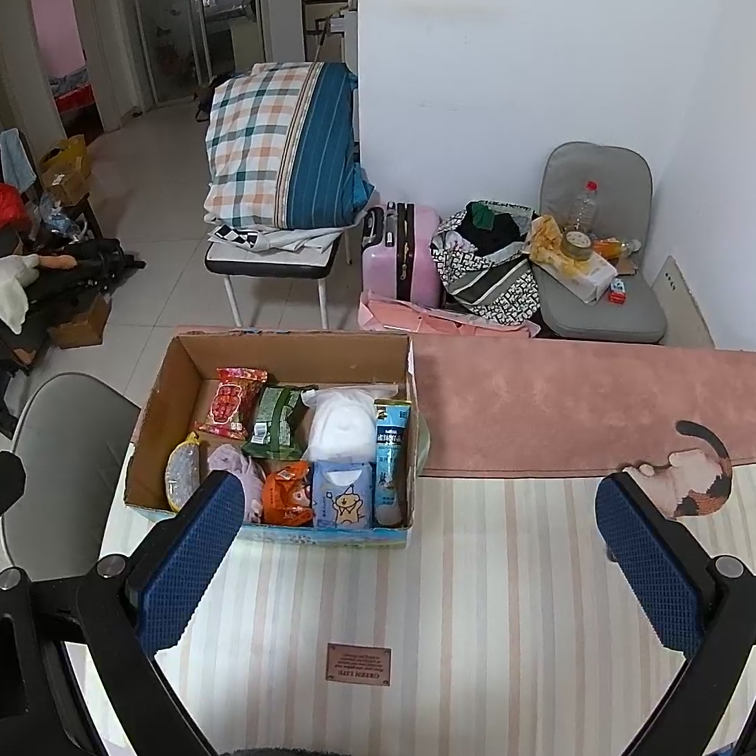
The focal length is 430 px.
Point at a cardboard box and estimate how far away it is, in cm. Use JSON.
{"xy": [284, 354], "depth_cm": 56.9}
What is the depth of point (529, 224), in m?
1.33
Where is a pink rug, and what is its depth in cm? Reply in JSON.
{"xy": [594, 410], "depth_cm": 61.8}
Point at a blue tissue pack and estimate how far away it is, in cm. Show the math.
Pixel: (343, 496)
Edges: (312, 496), (372, 496)
Span in the image = 372 - 312 = 60 px
Actual span ≈ 7.1 cm
Depth = focal length × actual span / span in the image = 430 × 7.1 / 60 = 50.9 cm
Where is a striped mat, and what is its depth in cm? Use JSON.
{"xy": [491, 609], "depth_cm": 43.9}
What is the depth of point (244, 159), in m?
1.12
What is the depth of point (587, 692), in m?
0.36
